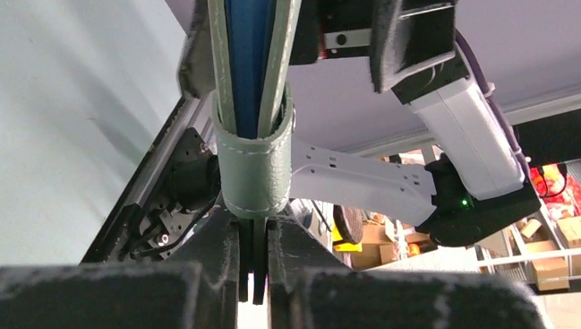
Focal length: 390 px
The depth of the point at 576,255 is 367.2 cm.
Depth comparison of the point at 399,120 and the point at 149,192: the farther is the point at 399,120.
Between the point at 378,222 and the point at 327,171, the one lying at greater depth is the point at 378,222.
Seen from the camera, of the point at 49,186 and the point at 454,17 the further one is the point at 49,186.
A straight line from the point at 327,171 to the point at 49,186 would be 28.2 cm long.
